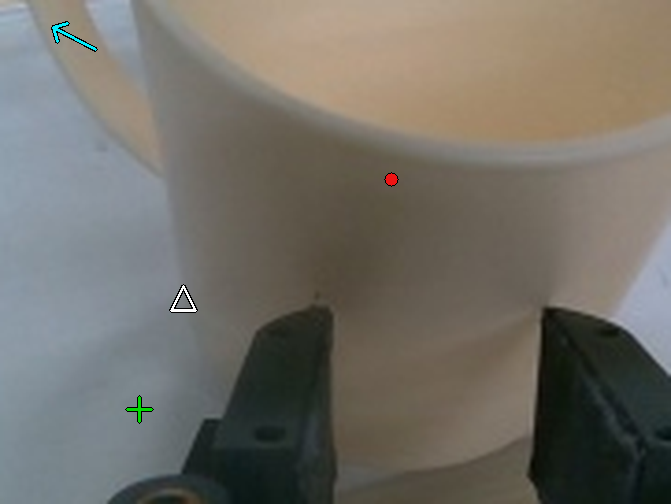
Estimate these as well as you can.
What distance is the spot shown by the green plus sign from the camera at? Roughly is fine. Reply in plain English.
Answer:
162 mm.
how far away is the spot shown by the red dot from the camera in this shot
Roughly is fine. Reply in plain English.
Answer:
Roughly 83 mm.
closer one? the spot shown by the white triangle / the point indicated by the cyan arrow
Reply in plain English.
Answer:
Looks like the point indicated by the cyan arrow.
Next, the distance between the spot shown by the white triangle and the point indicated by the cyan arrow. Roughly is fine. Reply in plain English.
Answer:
Roughly 59 mm in a straight line.
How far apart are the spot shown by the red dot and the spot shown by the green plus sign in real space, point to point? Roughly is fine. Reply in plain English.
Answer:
Roughly 99 mm in a straight line.
